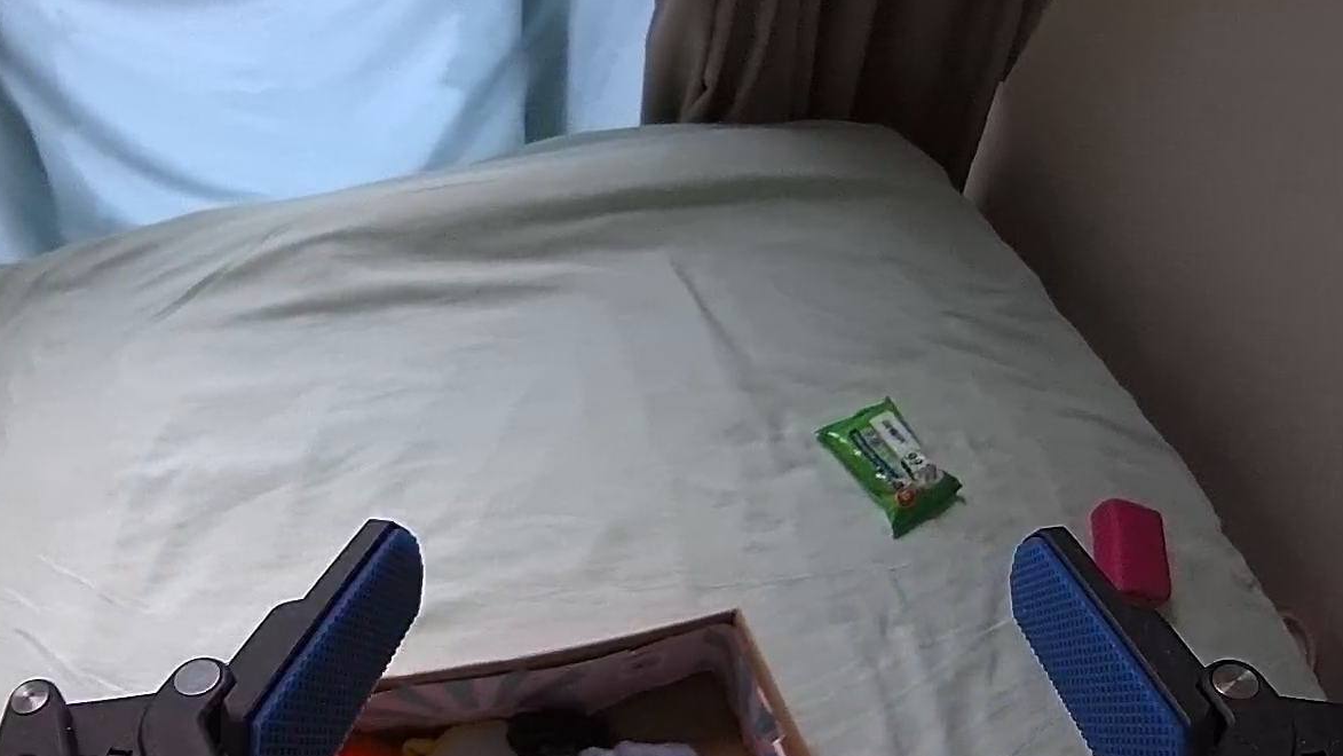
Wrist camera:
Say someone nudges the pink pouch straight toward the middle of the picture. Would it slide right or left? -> left
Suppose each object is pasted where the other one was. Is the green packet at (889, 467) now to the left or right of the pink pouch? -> right
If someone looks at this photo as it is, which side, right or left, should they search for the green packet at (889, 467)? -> right
